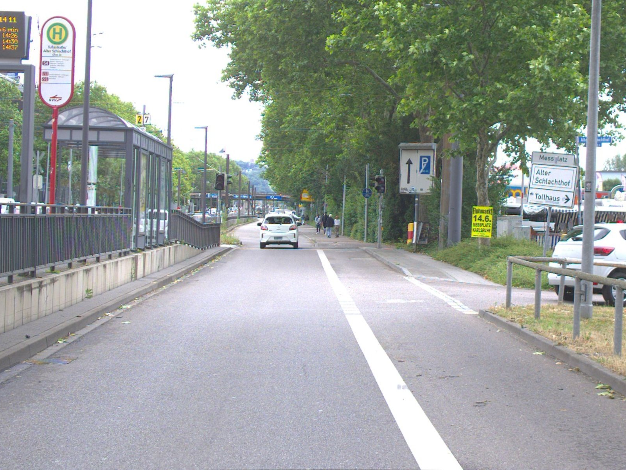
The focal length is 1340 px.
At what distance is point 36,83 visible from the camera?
17.4m

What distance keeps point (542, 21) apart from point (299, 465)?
2934cm

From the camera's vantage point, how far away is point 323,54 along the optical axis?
186 feet

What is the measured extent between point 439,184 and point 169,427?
143 ft

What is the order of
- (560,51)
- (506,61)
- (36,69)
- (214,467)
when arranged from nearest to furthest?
(214,467) < (36,69) < (560,51) < (506,61)

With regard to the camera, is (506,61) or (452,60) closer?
(452,60)

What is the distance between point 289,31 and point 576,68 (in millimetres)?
19283

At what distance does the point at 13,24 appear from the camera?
17517 millimetres

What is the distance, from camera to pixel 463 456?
8488 mm

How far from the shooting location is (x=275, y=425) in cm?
970

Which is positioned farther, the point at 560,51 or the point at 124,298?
the point at 560,51

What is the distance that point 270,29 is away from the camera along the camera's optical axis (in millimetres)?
50637

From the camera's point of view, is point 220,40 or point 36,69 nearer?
point 36,69

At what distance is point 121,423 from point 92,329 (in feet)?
25.7

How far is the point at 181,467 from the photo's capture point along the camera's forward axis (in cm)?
803

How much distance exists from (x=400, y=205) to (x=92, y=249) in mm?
45672

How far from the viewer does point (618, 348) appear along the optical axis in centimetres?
1441

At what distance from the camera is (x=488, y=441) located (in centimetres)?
913

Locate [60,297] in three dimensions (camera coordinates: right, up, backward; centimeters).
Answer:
(-338, -83, -1793)

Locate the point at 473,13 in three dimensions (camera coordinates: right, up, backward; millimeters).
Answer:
(4310, 5879, -35909)

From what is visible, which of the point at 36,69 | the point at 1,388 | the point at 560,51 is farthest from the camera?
the point at 560,51

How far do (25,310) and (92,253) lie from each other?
18.8 feet

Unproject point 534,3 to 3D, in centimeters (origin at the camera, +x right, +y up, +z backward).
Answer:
(592, 615, -3589)
